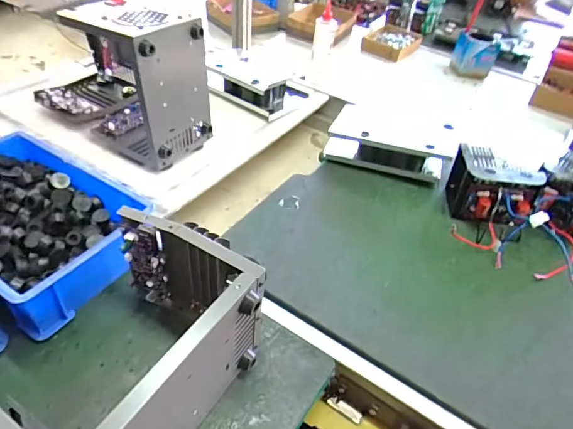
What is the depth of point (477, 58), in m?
1.13
